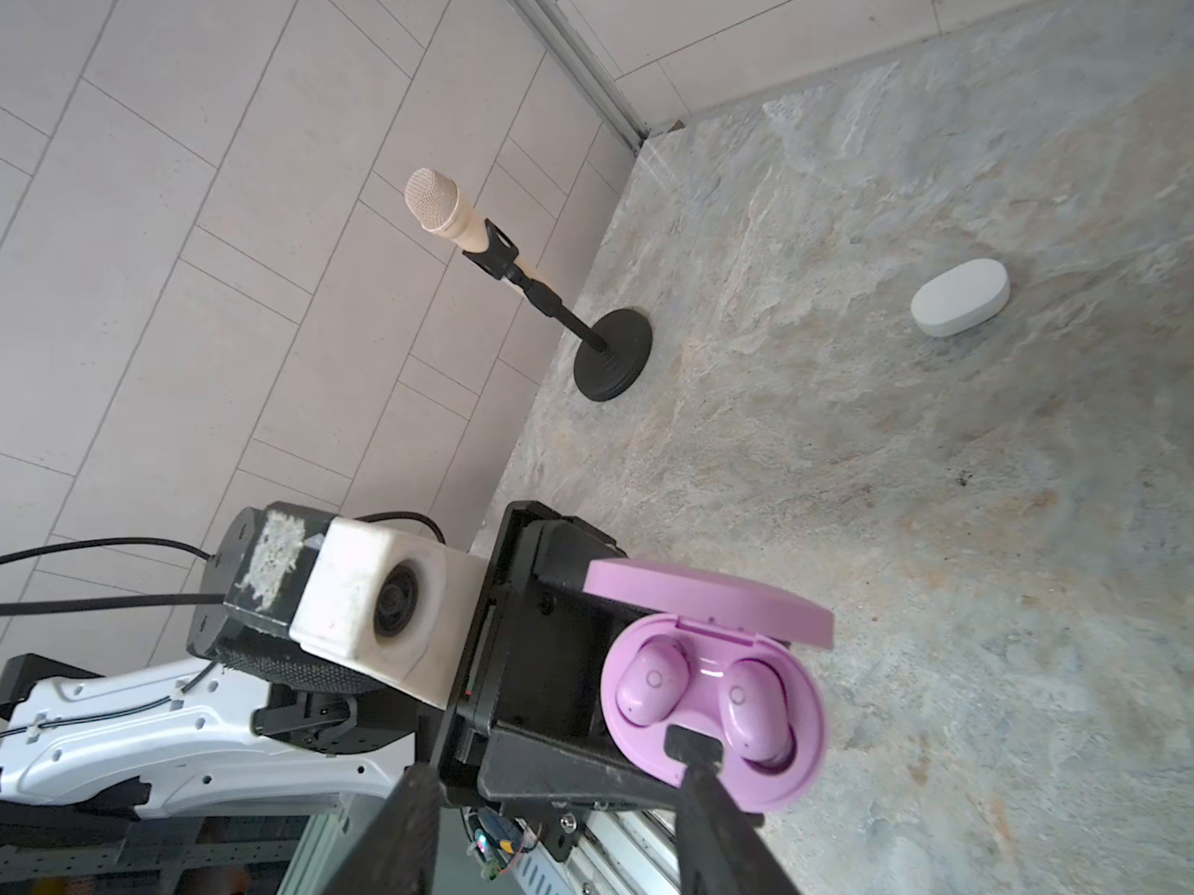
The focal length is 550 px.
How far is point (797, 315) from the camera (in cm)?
52.7
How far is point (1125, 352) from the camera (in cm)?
34.8
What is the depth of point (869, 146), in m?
0.534
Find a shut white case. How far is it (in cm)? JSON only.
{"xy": [958, 296], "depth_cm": 40.6}
